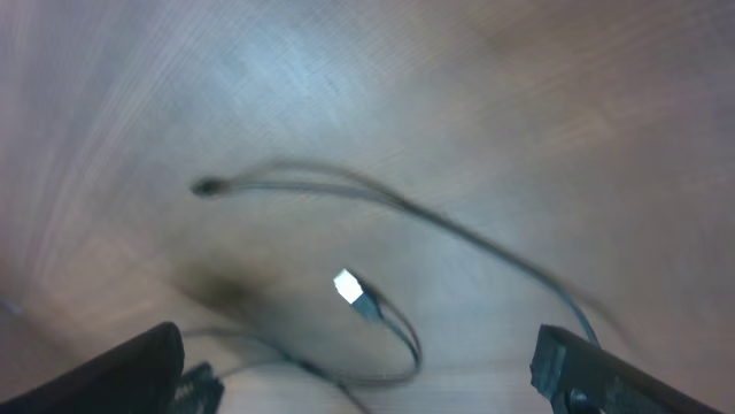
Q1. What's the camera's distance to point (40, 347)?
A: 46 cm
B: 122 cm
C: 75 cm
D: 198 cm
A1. C

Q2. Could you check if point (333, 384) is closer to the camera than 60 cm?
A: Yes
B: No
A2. A

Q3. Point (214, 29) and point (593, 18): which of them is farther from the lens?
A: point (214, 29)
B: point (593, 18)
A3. A

